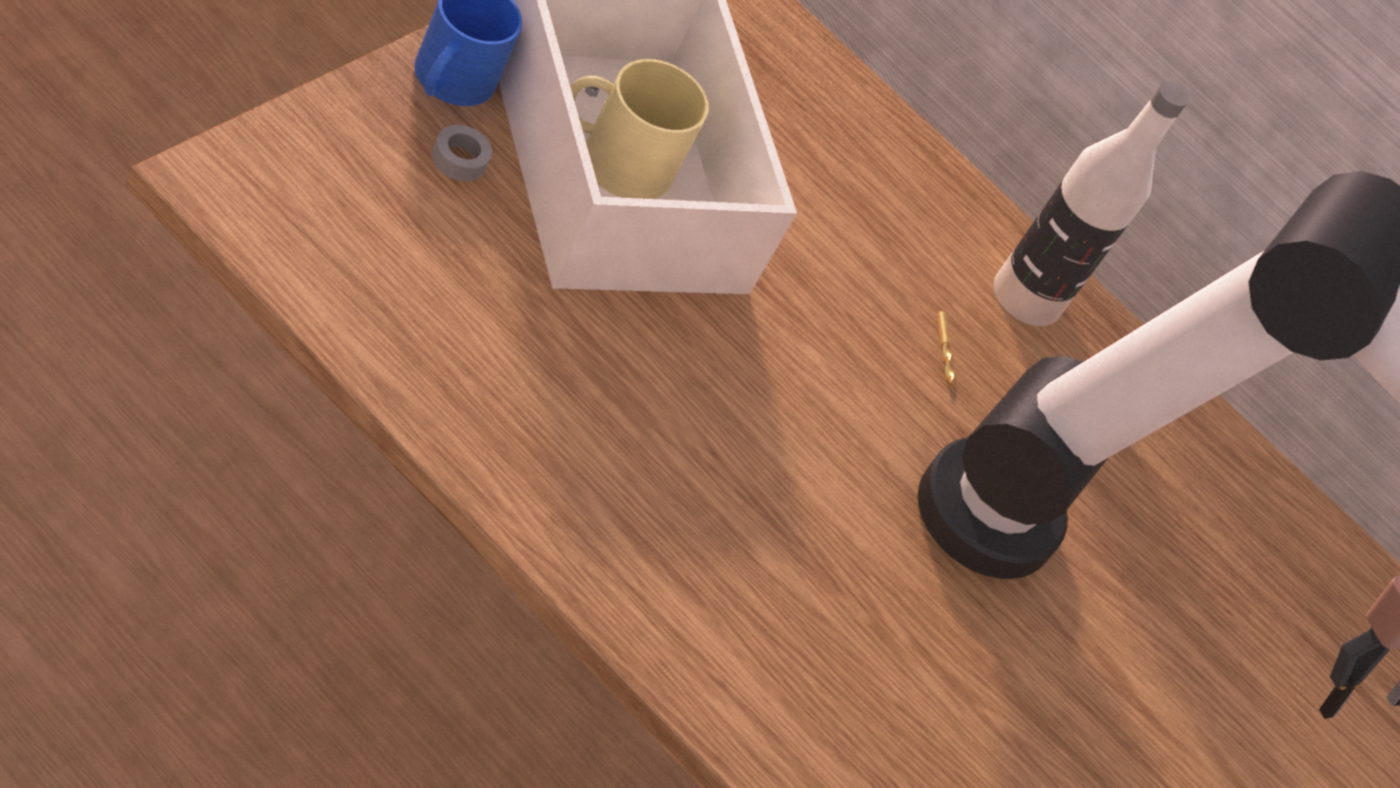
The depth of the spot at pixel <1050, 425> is 2.15 m.
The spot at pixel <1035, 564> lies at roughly 2.26 m from the camera.
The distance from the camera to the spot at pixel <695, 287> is 2.34 m.
